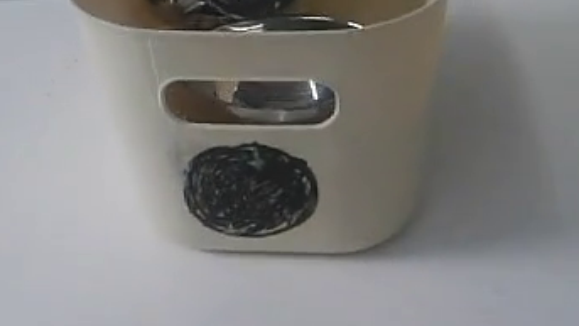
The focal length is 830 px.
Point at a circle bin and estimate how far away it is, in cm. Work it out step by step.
Pixel: (331, 186)
Endpoints: (90, 50), (441, 50)
Span in pixels = 441 - 90 = 351 px
Actual span ≈ 15.7 cm
Distance = focal length * actual span / span in pixels = 830 * 15.7 / 351 = 37.1 cm
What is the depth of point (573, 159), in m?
0.491
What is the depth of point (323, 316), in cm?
41.1
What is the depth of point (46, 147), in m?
0.535
